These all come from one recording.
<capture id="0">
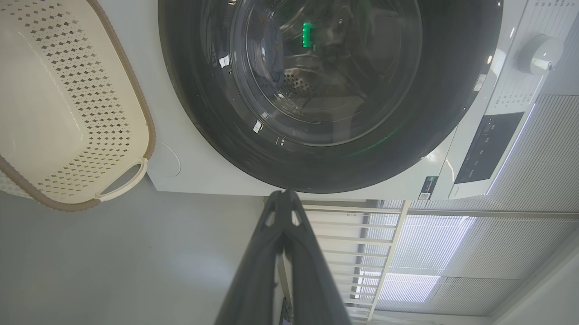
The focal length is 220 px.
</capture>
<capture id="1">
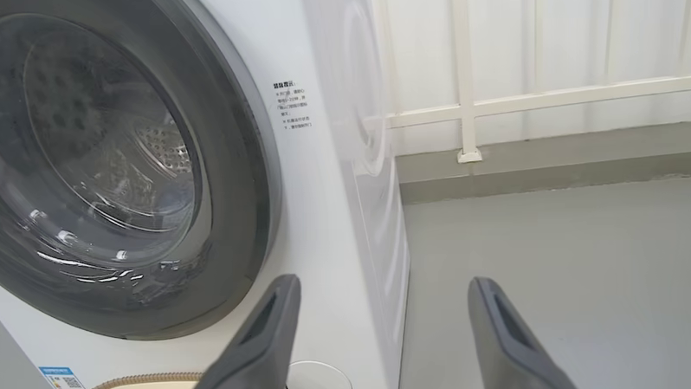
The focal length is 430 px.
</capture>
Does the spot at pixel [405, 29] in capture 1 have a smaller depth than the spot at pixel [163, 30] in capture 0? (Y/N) N
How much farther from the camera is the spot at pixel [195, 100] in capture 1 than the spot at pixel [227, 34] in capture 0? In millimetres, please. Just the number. 73
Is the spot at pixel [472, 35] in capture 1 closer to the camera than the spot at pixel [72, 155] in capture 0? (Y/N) N
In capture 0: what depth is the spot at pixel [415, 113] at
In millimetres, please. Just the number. 340
